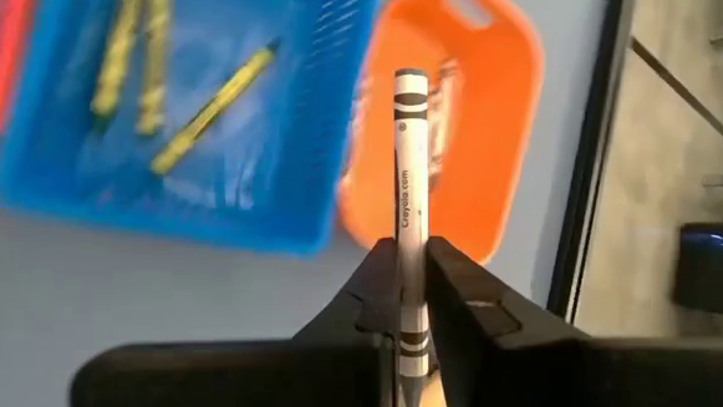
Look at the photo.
The 3D distance between the spot at [621, 202] and the spot at [401, 62] comes to 219.4cm.
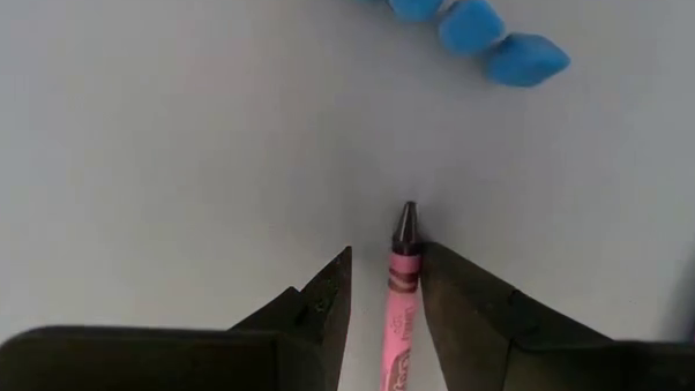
The 3D distance between the spot at [152, 224] and the spot at [314, 38] comes to 6.9cm.
